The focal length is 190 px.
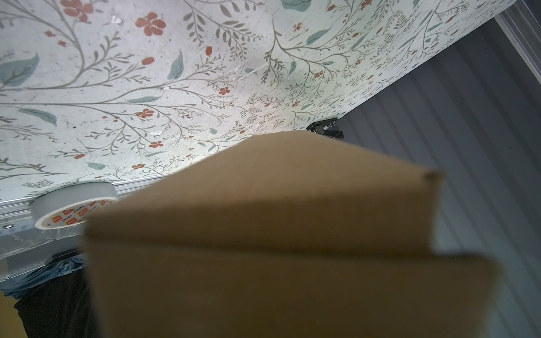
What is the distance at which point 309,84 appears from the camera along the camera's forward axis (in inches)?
12.56

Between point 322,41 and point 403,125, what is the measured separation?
1.890 ft

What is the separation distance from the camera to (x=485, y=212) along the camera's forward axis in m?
0.567

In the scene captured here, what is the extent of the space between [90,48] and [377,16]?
291 mm

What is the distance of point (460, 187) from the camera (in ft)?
1.935

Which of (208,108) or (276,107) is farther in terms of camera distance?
(276,107)

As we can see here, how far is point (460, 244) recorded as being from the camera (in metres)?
0.604

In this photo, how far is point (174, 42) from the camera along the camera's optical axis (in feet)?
0.474

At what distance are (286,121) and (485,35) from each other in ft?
2.054

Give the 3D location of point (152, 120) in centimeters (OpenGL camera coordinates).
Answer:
(-13.2, 5.1, -21.3)

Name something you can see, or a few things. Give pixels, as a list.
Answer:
- box (278, 234)

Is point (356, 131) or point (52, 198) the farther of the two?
point (356, 131)

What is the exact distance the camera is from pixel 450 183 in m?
0.602

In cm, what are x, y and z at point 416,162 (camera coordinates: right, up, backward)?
(49.4, 2.0, -64.0)

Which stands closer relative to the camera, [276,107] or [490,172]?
[276,107]

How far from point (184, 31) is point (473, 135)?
79.2 cm

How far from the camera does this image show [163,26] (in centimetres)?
13.1

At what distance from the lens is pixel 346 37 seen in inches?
9.63
